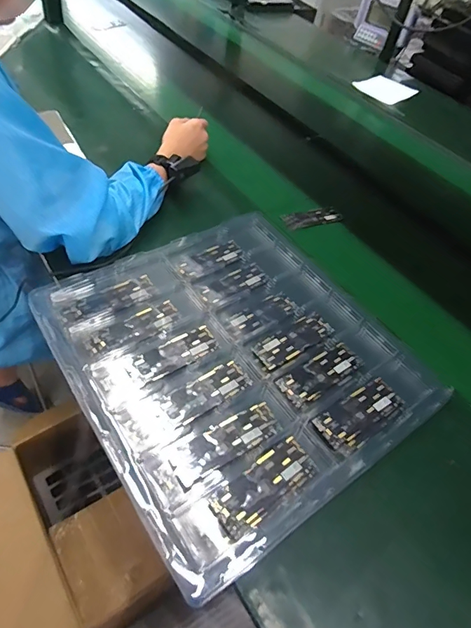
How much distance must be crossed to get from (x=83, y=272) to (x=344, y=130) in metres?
1.109

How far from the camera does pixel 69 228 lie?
0.567 meters

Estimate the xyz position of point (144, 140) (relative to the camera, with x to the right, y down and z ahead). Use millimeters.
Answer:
(-193, -370, 897)

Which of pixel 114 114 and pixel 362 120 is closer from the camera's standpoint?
pixel 114 114

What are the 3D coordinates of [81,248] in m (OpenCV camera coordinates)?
(-0.223, -0.095, 0.609)

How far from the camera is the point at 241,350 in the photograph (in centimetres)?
57.4

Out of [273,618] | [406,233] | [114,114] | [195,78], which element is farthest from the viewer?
[195,78]

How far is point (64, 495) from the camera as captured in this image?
3.282 feet

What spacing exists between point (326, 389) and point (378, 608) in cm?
23.4

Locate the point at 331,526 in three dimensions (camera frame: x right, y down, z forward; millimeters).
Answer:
(104, 232, 459)

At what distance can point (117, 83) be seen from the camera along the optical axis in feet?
3.361

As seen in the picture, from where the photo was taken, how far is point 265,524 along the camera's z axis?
438 millimetres

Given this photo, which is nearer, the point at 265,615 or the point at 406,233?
the point at 265,615

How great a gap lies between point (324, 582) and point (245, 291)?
0.387 m

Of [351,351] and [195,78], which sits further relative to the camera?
[195,78]

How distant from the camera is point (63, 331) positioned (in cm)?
55.8

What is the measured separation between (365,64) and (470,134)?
71.5 cm

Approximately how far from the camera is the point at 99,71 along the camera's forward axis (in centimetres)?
105.8

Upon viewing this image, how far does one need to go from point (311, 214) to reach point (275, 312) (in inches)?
10.89

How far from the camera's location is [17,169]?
54.1 centimetres

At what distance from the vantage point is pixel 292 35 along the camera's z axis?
64.62 inches

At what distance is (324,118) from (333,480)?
1.310 meters

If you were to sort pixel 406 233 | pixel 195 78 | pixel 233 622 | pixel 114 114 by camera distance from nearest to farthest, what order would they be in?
pixel 233 622 < pixel 114 114 < pixel 406 233 < pixel 195 78
